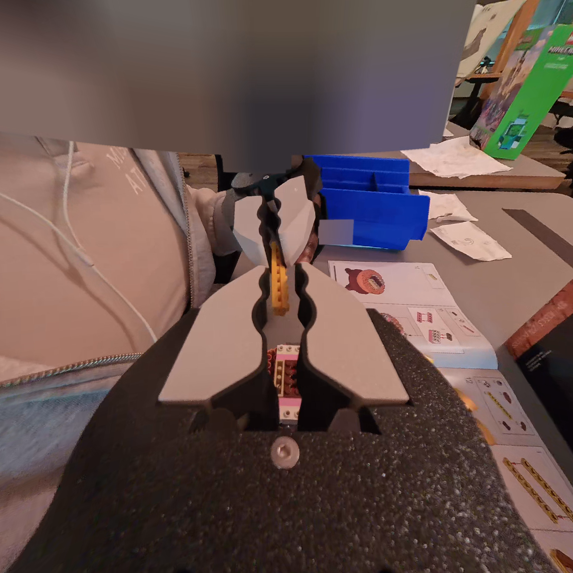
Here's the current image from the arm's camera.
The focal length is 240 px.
[request] need distance the spot at pixel x=552, y=542 to the spot at pixel x=436, y=162
Answer in inches.
[reply] Around 27.8 inches.
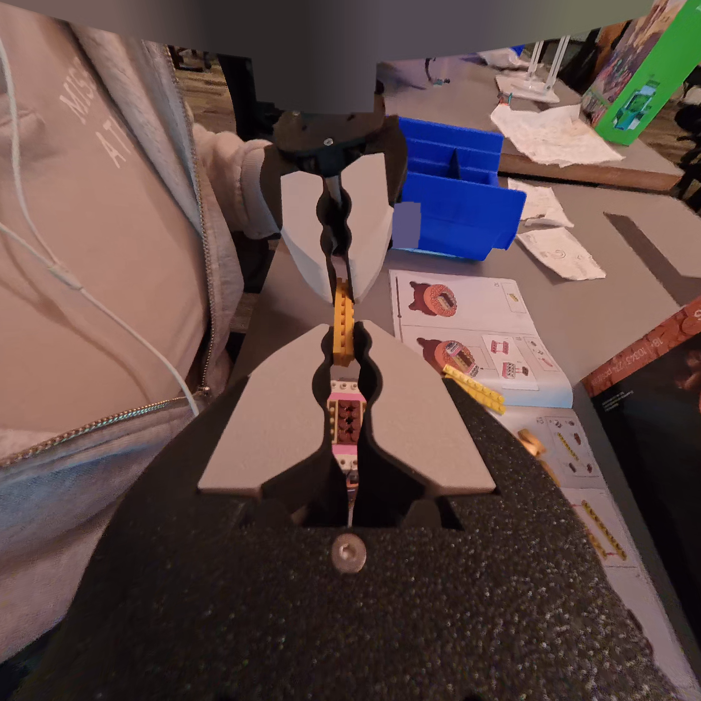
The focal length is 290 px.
[request] need distance the spot at pixel x=92, y=328 to the spot at pixel x=1, y=242
Answer in inches.
[reply] Around 1.6 inches.
